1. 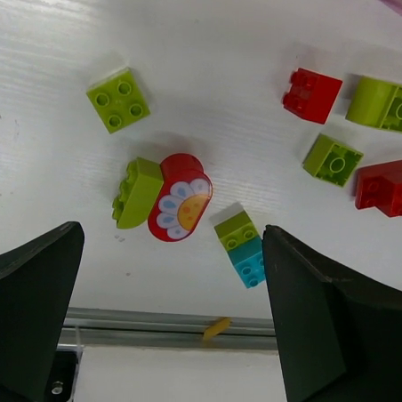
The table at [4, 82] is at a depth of 230 mm.
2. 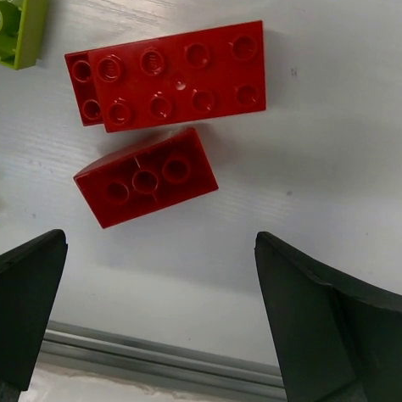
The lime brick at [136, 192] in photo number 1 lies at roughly 248 mm from the camera.
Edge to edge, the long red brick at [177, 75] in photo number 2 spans 31 mm.
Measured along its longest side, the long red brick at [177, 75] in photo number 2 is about 80 mm.
